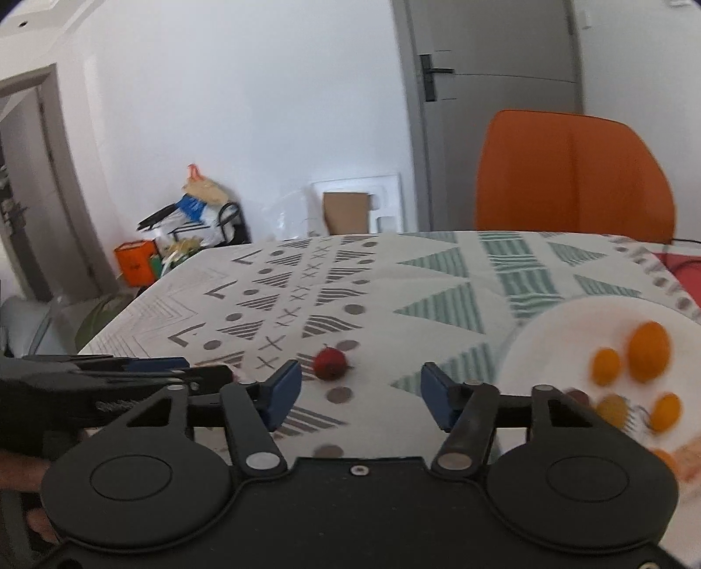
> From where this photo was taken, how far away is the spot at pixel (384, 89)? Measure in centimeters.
about 130.1 cm
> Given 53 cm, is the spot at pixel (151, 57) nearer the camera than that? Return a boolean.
false
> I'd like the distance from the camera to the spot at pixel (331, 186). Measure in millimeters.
about 1599 mm
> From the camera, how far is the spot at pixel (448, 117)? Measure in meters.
about 1.311 m
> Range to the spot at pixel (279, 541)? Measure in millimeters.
about 37 mm
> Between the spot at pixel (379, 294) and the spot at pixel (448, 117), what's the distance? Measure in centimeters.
about 133.3 cm
